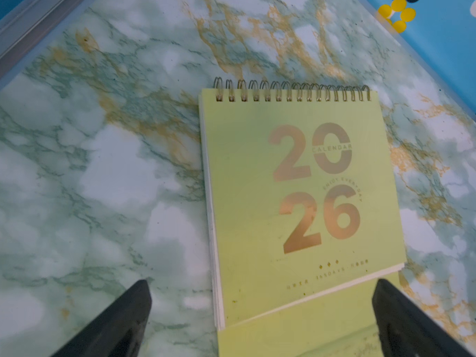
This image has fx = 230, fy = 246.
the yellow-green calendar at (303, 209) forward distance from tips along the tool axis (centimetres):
7.9
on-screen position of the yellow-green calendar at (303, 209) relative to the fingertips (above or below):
above
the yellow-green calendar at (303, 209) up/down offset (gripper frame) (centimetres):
down 2.3
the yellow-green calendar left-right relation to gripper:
right
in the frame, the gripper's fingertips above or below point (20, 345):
above
